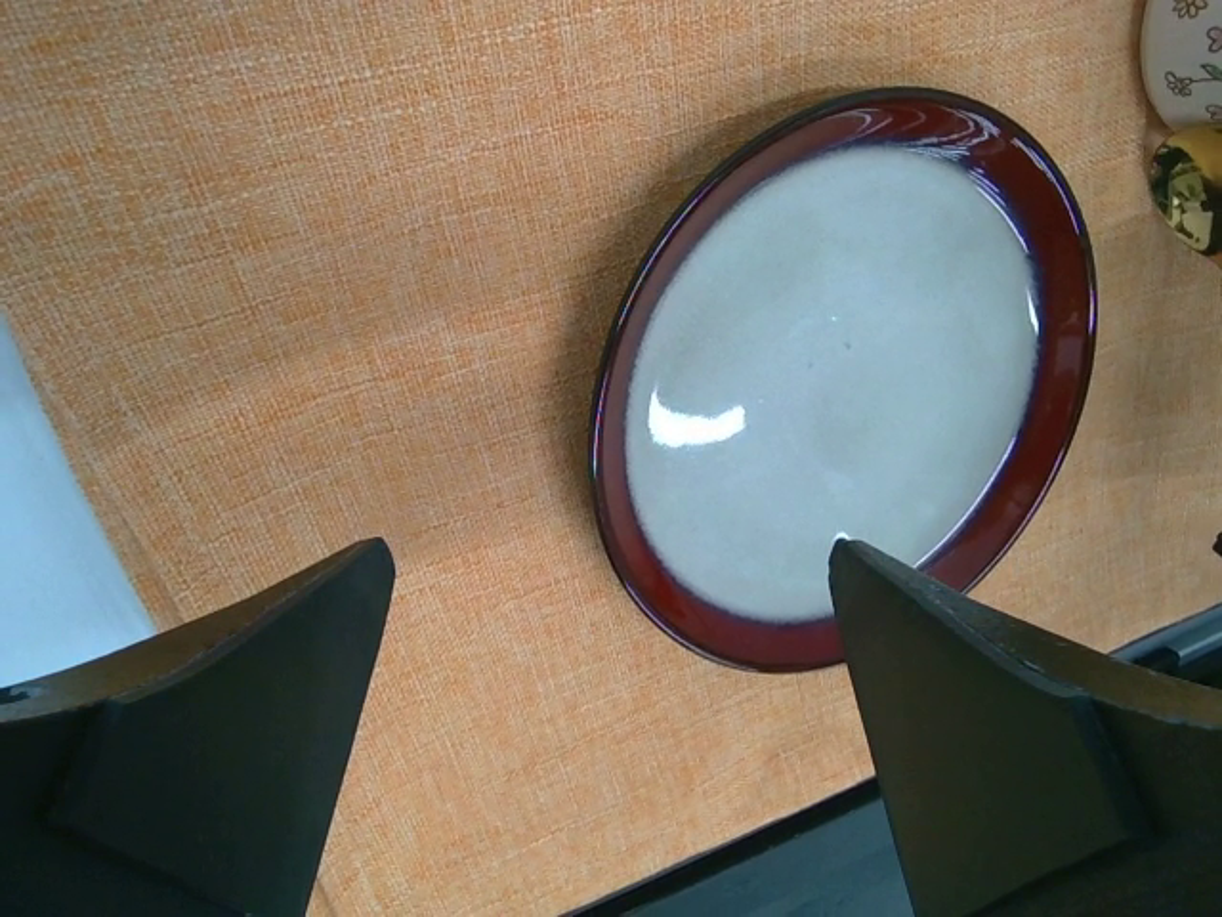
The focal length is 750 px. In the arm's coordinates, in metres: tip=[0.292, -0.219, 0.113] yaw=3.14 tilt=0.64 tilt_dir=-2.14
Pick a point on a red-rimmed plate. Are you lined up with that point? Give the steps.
Red-rimmed plate: pixel (957, 132)
Spot straight below the gripper: (501, 429)
Error right in the picture ≈ 0.143 m
Error up in the picture ≈ 0.085 m
Picture right, in the arm's axes = (cos(yaw), sin(yaw)) = (cos(3.14), sin(3.14)) = (-1.000, 0.002)
Picture up, in the arm's axes = (-sin(yaw), cos(yaw)) = (-0.002, -1.000)
Move = error right · picture right + error up · picture up = 0.143 · (-1.000, 0.002) + 0.085 · (-0.002, -1.000) = (-0.143, -0.085) m
Target = tip + move = (0.292, -0.219) + (-0.143, -0.085) = (0.149, -0.304) m
Length of the move = √((-0.143)² + (-0.085)²) = 0.166 m
Lined up (within 0.02 m)? 0.166 ≥ 0.02, so no
